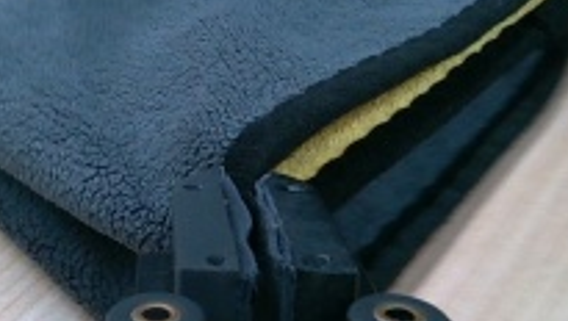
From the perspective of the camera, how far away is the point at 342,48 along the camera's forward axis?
0.470 ft

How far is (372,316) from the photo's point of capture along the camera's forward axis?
0.239 ft

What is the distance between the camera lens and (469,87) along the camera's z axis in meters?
0.19

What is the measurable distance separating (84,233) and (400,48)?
83 millimetres

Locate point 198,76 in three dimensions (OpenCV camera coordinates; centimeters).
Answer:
(-1.9, -1.8, 13.0)

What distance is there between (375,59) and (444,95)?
0.157ft

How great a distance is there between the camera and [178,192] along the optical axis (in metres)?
0.10

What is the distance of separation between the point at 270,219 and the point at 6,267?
92 millimetres

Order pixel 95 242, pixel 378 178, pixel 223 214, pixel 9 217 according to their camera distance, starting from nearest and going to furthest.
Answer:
pixel 223 214, pixel 95 242, pixel 9 217, pixel 378 178

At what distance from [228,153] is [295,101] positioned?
0.071ft

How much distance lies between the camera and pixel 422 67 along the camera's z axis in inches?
5.78

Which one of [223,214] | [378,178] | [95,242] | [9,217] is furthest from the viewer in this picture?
[378,178]

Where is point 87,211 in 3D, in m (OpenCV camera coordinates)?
(-0.035, 0.009, 0.103)

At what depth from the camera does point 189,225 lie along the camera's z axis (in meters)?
0.09

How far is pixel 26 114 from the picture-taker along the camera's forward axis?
0.12 meters

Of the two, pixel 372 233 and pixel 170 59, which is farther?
pixel 372 233

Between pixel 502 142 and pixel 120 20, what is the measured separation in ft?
0.39

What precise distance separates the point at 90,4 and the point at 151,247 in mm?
88

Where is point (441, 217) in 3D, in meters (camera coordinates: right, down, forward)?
(0.042, 0.016, 0.173)

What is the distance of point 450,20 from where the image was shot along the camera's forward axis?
0.523 feet

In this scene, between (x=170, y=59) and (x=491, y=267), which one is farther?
(x=491, y=267)

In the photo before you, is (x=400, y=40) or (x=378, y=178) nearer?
(x=400, y=40)

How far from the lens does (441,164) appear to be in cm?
18.3
